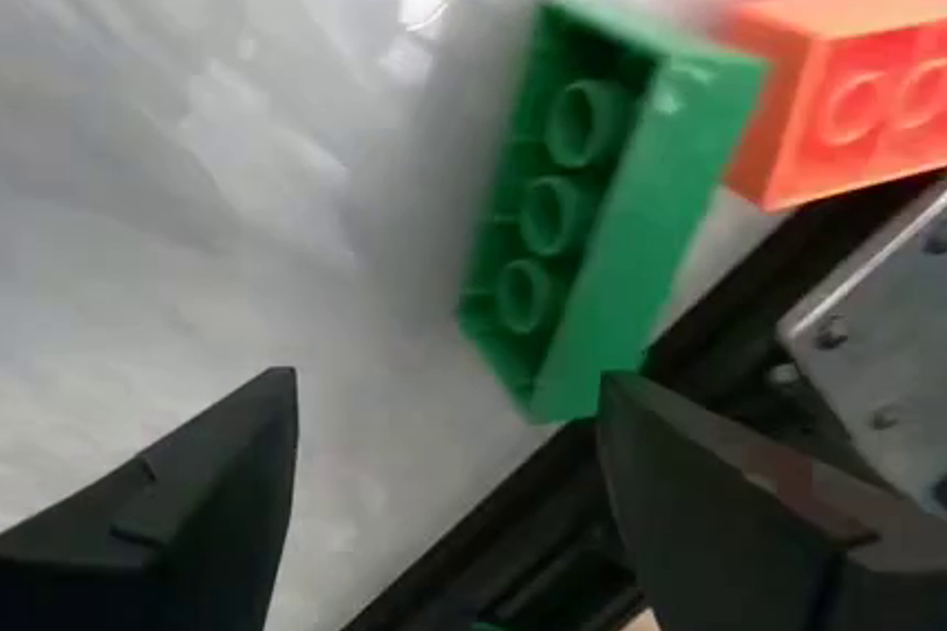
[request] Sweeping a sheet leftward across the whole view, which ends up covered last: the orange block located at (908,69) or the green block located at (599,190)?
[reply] The green block
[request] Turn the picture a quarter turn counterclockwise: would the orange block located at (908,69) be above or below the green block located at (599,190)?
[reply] Above
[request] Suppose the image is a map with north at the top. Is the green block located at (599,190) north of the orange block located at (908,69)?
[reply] No
